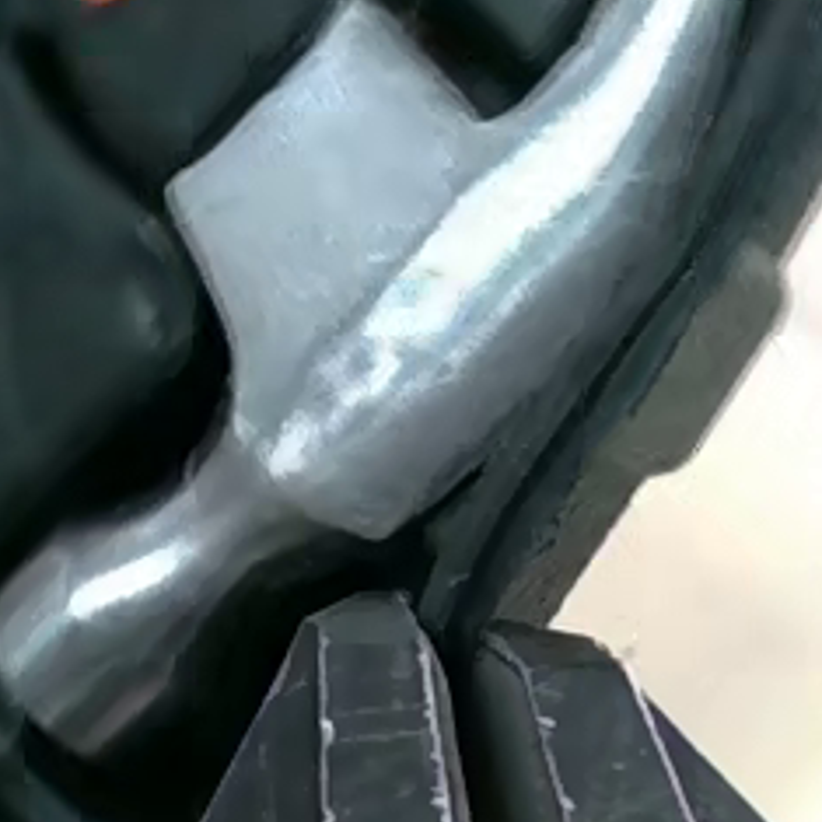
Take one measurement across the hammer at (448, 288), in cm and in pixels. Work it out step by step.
Physical span: about 2.6 cm
Edge pixels: (255, 107), (569, 402)
Apparent span = sqrt((569 - 255)^2 + (402 - 107)^2) = 431 px
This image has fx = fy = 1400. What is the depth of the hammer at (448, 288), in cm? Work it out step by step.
Distance = focal length * physical span / apparent span = 1400 * 2.6 / 431 = 8.4 cm
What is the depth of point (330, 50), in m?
0.083
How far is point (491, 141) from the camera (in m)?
0.080
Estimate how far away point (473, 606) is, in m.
0.090
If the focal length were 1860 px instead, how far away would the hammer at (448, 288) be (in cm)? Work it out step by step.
Distance = focal length * physical span / apparent span = 1860 * 2.6 / 431 = 11.2 cm
